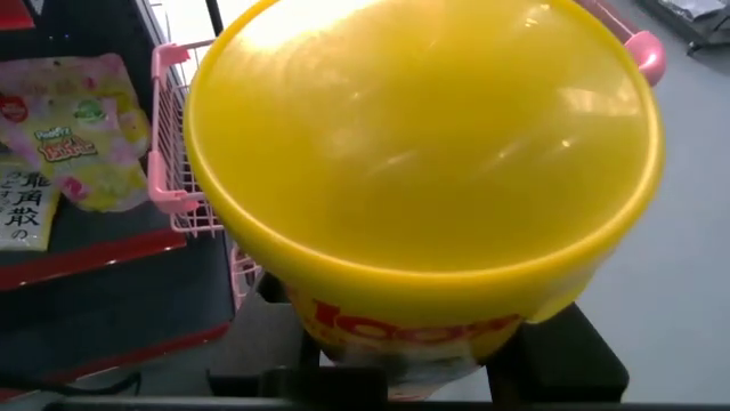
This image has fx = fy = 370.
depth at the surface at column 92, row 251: 624 mm
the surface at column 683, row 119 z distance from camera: 1853 mm
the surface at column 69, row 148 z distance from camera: 557 mm
